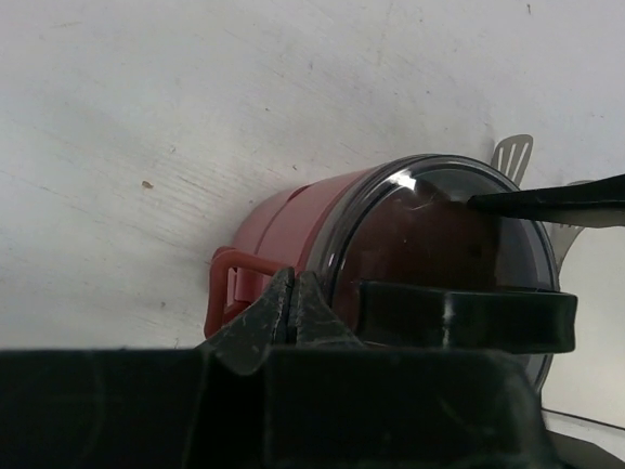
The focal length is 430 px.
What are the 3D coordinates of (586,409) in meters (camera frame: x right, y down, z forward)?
(0.290, 0.186, 0.446)

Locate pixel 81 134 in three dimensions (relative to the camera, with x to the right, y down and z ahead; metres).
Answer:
(-0.145, -0.063, 0.266)

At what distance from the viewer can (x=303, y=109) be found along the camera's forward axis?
0.327 meters

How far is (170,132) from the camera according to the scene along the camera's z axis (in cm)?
28.7

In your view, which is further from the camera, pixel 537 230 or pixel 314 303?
pixel 537 230

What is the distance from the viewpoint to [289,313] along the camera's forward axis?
0.104 metres

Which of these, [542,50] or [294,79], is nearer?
[294,79]

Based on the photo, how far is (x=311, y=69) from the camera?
32.9cm

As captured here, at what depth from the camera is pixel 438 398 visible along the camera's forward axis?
0.104ft

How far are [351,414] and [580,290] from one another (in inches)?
19.74

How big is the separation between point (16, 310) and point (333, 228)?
8.16 inches

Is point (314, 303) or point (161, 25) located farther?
point (161, 25)

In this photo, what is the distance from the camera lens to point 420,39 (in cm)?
37.2

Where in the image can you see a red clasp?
(225, 284)

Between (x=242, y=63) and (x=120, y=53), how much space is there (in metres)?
0.081

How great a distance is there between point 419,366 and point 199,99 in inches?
11.62

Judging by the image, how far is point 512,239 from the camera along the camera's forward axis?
8.33 inches

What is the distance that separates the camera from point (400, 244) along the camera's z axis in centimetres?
18.5
